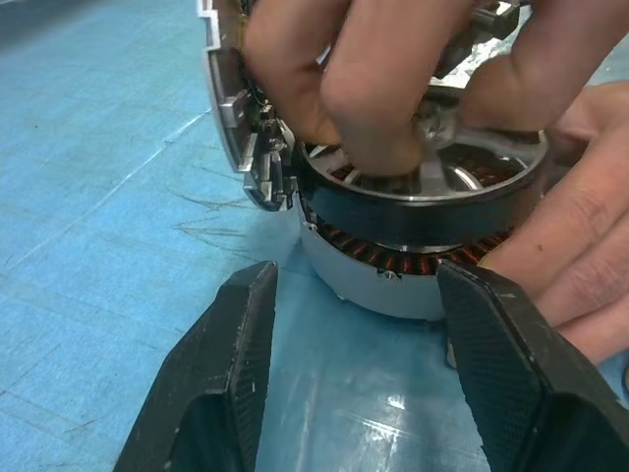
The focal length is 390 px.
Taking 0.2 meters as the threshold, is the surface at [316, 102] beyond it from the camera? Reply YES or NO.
NO
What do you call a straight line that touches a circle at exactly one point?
A tangent.
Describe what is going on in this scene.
A person's hands are holding a round, motor-like assembly over a scuffed blue surface, with fingers reaching into its black-rimmed, spoked part. Copper windings show beneath that part, and black gripper fingers point toward the assembly from the near edge.
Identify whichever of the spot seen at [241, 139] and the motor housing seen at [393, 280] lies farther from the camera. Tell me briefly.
The motor housing is further.
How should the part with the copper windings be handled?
Hold it by its outer rim and avoid scraping or pressing on the copper windings.
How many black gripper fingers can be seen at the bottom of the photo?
There are two black gripper fingers.
